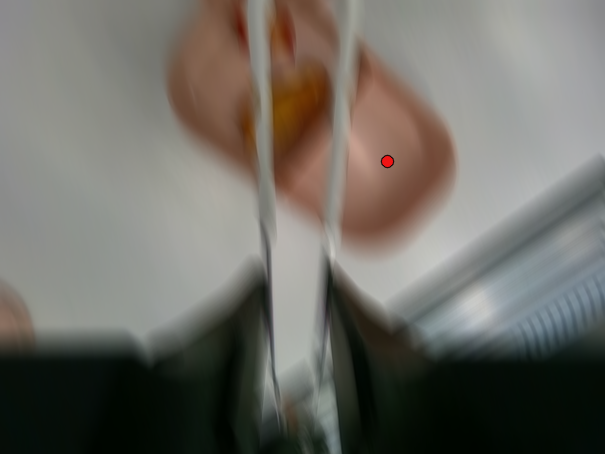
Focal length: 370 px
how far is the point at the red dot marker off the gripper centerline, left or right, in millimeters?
64 millimetres to the right.
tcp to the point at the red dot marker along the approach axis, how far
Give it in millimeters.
138 millimetres.
